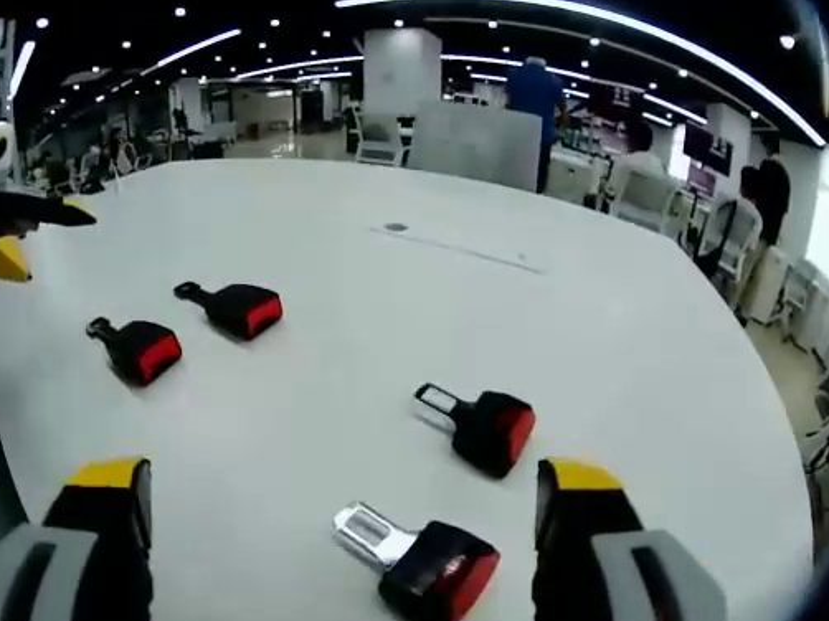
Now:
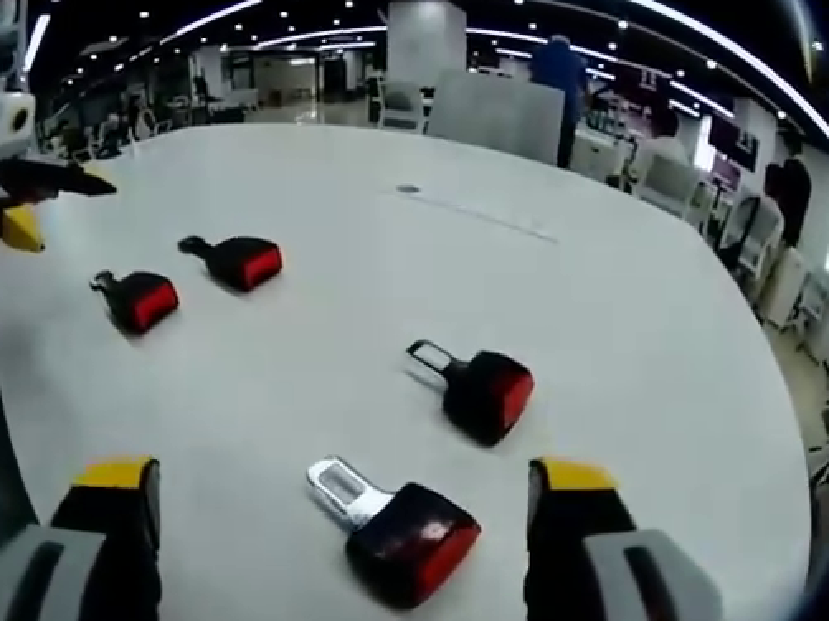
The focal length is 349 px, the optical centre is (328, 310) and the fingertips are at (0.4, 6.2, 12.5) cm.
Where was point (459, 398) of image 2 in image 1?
[468, 437]
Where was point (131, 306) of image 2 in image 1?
[133, 357]
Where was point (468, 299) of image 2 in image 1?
[465, 339]
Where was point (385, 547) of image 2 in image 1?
[417, 583]
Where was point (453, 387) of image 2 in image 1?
[461, 427]
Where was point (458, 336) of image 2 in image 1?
[459, 375]
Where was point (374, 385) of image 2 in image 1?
[383, 430]
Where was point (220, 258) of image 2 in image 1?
[220, 306]
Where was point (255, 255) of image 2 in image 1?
[256, 304]
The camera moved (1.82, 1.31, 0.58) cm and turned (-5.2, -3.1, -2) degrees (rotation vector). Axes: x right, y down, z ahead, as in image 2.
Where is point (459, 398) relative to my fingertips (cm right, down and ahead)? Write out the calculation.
In image 1: (468, 437)
Lens distortion: too large to triangulate
Depth by eye ~ 18.7 cm
Right of the camera ~ 7.6 cm
Down from the camera ~ 5.1 cm
Offset = (right, down, depth) - fingertips = (7.6, 5.1, 18.7) - (0.4, 6.2, 12.5) = (7.2, -1.1, 6.2) cm
Between the fingers? no
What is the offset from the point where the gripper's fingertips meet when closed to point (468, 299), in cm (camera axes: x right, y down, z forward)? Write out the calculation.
In image 1: (465, 339)
Lens distortion: small
With the camera's turn undone = (465, 339) rotated by (5.2, 3.1, 2) degrees = (486, 313)
Disparity in x = 486 - 468 = 18 px
Pixels from centre = 486 - 328 = 158 px
Depth = (focal length * move right - pixels from centre * move ahead) / disparity = (349 * 1.82 - 158 * 0.58) / 18 = (635.18 - 91.64) / 18 = 543.54 / 18 = 30.2 cm
Right of the camera ~ 12.8 cm
Down from the camera ~ -1.0 cm
Offset = (right, down, depth) - fingertips = (12.8, -1.0, 30.2) - (0.4, 6.2, 12.5) = (12.4, -7.2, 17.7) cm
Between the fingers? no
